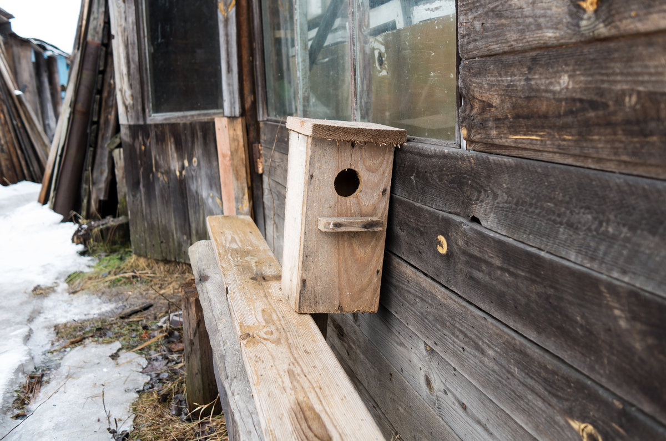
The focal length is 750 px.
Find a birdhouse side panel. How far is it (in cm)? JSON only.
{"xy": [294, 214], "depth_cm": 128.5}
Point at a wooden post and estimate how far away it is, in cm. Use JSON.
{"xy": [197, 355], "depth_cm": 178.5}
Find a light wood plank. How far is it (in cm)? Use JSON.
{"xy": [347, 130], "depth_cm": 119.2}
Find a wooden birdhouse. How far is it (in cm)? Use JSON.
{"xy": [336, 214], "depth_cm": 124.0}
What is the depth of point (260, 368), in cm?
109.7
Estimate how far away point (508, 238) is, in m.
0.995
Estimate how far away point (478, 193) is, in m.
1.053
